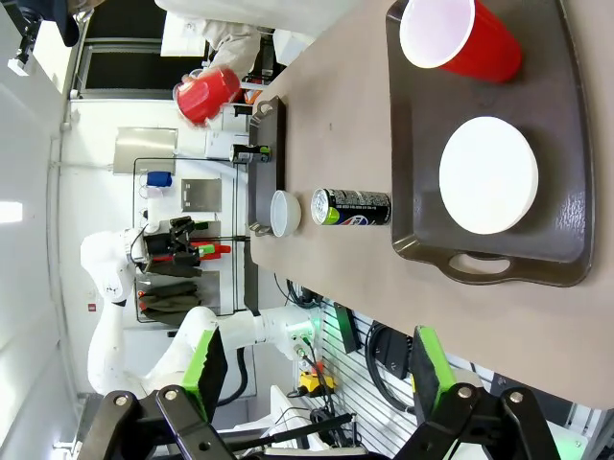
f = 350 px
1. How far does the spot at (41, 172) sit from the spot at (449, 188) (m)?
3.740
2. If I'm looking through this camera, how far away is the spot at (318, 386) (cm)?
103.9
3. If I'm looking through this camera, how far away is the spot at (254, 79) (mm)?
3161
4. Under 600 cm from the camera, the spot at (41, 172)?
Yes.
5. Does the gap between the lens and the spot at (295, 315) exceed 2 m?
No.
